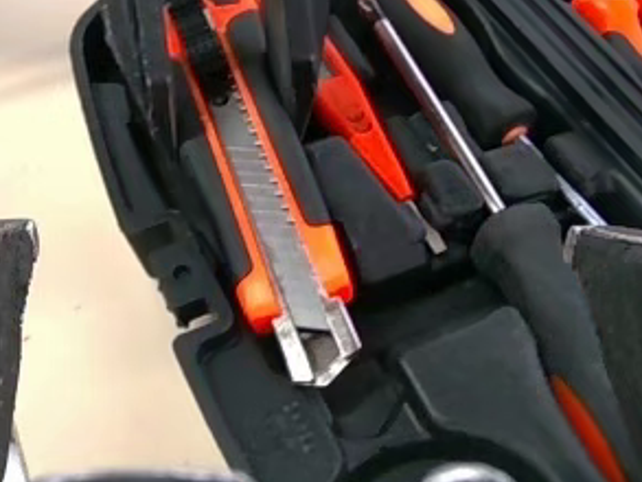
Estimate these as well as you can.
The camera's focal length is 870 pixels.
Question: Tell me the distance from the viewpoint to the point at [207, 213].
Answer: ~23.5 centimeters

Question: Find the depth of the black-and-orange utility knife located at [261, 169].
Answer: ~23.6 centimeters

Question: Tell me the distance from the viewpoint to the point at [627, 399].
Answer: ~9.6 centimeters

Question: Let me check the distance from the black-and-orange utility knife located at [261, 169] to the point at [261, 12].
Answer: ~5.0 centimeters

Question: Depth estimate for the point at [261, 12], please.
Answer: ~25.2 centimeters

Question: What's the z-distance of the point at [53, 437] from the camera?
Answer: ~22.4 centimeters

